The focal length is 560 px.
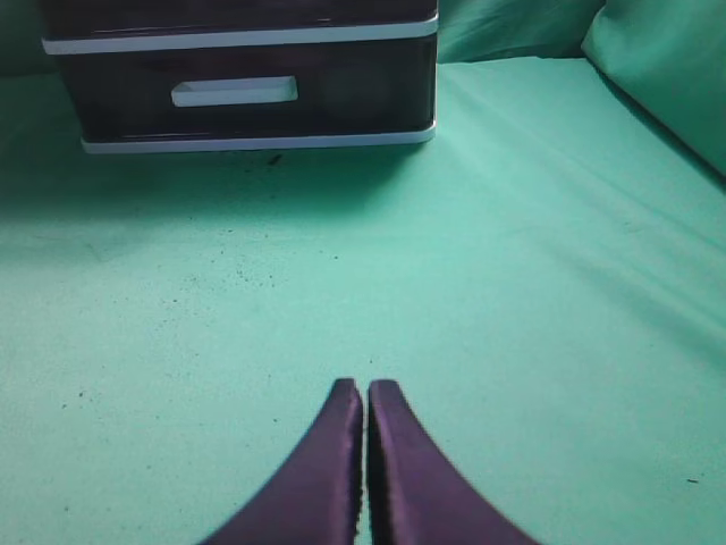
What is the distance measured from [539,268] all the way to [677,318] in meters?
0.077

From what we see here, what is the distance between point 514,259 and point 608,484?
0.149 metres

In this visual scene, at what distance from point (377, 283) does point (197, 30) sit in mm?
258

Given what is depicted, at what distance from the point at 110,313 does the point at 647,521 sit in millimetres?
295

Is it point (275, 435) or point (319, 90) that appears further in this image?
point (319, 90)

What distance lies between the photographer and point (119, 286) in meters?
0.356

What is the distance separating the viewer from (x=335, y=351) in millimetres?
298

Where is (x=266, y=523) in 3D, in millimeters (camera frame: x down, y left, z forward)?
(32, 12, 67)

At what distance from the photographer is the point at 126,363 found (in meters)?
0.303

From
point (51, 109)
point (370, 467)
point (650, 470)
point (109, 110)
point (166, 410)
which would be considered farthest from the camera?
point (51, 109)

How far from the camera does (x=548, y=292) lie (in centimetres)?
32.1

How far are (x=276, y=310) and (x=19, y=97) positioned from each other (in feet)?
1.680

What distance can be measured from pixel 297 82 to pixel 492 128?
0.174m

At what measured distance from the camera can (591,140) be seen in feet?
1.526

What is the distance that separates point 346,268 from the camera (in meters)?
0.353

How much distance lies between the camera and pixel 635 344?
28.6cm

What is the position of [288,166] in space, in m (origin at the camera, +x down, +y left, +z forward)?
(-0.072, 0.064, 0.465)

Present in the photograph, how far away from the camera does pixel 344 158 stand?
0.468m

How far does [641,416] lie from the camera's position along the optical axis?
0.254 m

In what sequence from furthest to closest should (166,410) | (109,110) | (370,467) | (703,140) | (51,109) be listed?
(51,109)
(109,110)
(703,140)
(166,410)
(370,467)

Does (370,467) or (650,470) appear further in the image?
(650,470)

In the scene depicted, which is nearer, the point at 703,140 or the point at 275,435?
the point at 275,435

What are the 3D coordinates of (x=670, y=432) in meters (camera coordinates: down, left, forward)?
(0.079, -0.134, 0.246)
